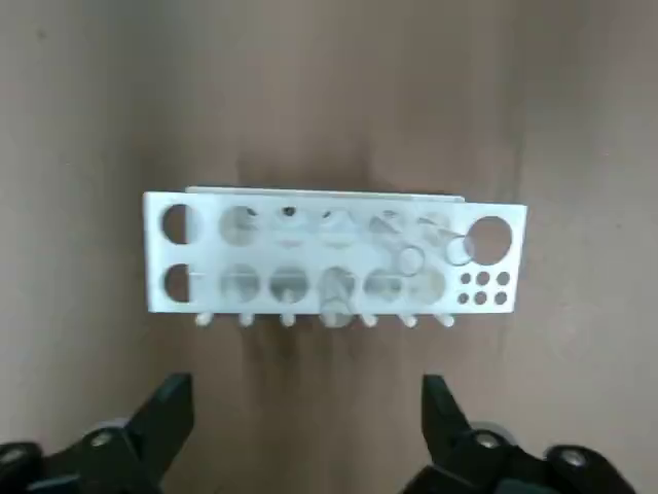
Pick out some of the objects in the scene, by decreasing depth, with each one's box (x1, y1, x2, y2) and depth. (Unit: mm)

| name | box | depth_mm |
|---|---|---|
| clear plastic test tube | [319, 268, 356, 328] | 239 |
| clear plastic test tube | [418, 218, 475, 267] | 236 |
| clear plastic test tube | [369, 216, 426, 277] | 235 |
| white test tube rack | [144, 187, 526, 327] | 232 |

